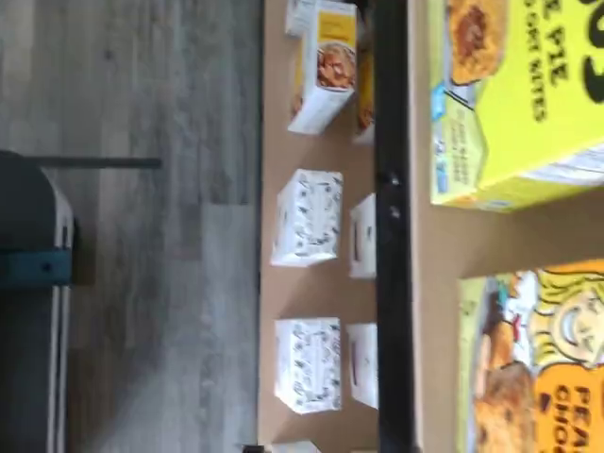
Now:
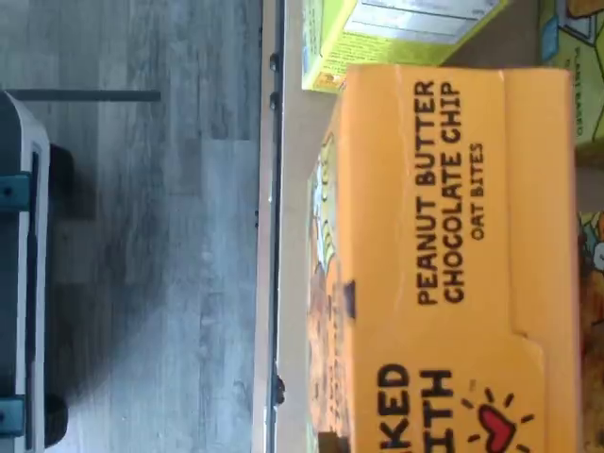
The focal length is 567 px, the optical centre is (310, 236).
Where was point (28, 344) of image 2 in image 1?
[57, 417]
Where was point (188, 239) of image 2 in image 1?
[188, 301]
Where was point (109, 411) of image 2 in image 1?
out of view
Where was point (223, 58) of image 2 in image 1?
[221, 128]
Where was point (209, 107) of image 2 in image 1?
[209, 173]
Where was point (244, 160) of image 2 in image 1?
[242, 224]
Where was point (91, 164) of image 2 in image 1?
[91, 229]
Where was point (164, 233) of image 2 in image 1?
[164, 296]
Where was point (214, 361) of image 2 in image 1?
[214, 424]
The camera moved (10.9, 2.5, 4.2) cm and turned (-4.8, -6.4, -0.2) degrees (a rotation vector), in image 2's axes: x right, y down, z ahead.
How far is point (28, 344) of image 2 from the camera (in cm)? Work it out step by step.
Same point in image 1: (57, 417)
Lens distortion: small
With the camera's turn undone = (57, 417) rotated by (4.8, 6.4, 0.2) degrees = (134, 359)
Parallax in x = 134 - 28 = 106 px
Pixels from centre = 134 - 310 = -176 px
Depth = (focal length * move right - pixels from centre * move ahead) / parallax = (567 * 10.9 - (-176) * 4.2) / 106 = (6180.3 - (-739.2)) / 106 = 6919.5 / 106 = 65.3 cm
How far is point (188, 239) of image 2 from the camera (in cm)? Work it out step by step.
Same point in image 1: (188, 301)
Lens distortion: small
With the camera's turn undone = (188, 301) rotated by (4.8, 6.4, 0.2) degrees = (253, 252)
Parallax in x = 253 - 188 = 65 px
Pixels from centre = 253 - 310 = -57 px
Depth = (focal length * move right - pixels from centre * move ahead) / parallax = (567 * 10.9 - (-57) * 4.2) / 65 = (6180.3 - (-239.4)) / 65 = 6419.7 / 65 = 98.8 cm
